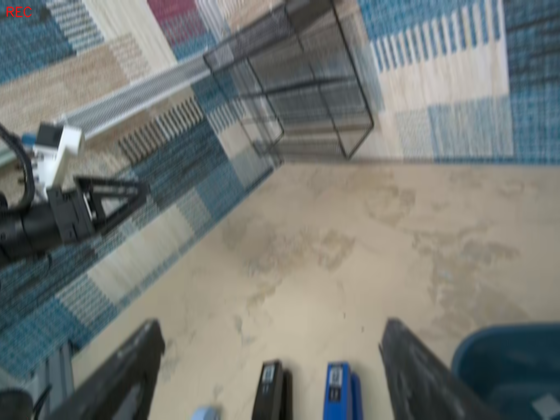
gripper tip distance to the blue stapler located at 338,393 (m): 0.249
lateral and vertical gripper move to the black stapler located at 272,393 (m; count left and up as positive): -0.003, -0.247
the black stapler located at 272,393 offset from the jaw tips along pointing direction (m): 0.113
